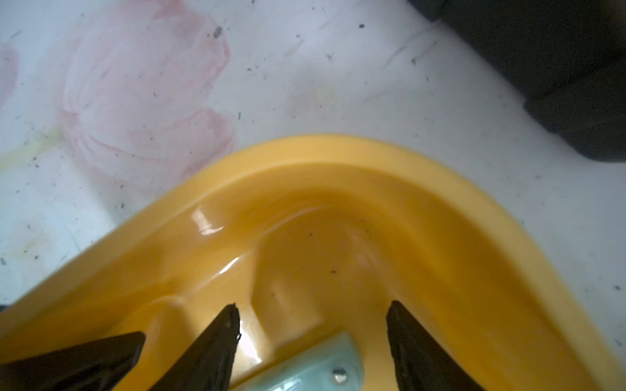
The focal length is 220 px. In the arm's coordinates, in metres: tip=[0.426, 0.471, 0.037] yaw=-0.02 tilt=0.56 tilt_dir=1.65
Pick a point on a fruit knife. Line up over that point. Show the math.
Fruit knife: at (305, 372)
Spot straight below the gripper: (312, 305)
Offset right in the picture ≈ -0.002 m
Offset up in the picture ≈ -0.025 m
Picture right, in the arm's axes = (cos(yaw), sin(yaw)) = (cos(-0.02), sin(-0.02)) = (1.000, -0.020)
Picture up, in the arm's axes = (-sin(yaw), cos(yaw)) = (0.020, 1.000)
Move = offset right * picture right + offset up * picture up = -0.002 * (1.000, -0.020) + (-0.025) * (0.020, 1.000) = (-0.003, -0.025) m
New position = tip + move = (0.426, 0.471) + (-0.003, -0.025) = (0.423, 0.446) m
Length of the move = sqrt((-0.003)^2 + (-0.025)^2) = 0.025 m
Lined up before moving (within 0.02 m)? 0.025 >= 0.02, so no
